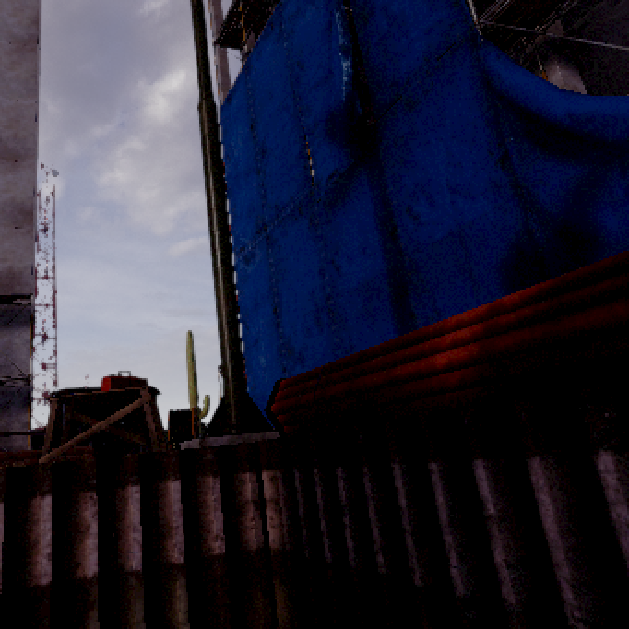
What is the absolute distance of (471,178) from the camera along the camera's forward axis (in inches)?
510

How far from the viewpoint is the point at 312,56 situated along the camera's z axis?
18.5 m

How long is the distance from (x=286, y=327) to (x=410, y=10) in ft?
37.3

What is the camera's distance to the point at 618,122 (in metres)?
9.39

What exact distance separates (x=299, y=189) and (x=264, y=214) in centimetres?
322

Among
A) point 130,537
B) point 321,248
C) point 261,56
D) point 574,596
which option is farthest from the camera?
point 261,56

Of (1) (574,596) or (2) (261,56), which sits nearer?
(1) (574,596)

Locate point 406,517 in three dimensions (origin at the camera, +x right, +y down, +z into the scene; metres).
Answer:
(0.71, 1.58, 5.17)

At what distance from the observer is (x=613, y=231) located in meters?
10.0

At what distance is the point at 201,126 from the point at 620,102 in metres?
6.67

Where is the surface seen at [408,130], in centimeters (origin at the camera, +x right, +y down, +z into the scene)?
(235, -470, 1475)

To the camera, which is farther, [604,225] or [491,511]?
[604,225]

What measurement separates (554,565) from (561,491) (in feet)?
1.39

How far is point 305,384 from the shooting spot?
23.6 feet

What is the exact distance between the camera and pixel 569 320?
12.5 feet

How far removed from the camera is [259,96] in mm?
23289

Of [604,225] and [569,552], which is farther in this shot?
[604,225]

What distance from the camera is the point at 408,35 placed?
14.5m

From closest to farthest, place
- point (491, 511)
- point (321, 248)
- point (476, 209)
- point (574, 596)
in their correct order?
point (574, 596), point (491, 511), point (476, 209), point (321, 248)

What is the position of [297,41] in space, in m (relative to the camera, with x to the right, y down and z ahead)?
(-0.55, -9.49, 19.42)

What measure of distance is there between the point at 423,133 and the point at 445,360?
10.7 metres

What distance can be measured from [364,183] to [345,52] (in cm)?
402

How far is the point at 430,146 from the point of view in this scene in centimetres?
1405
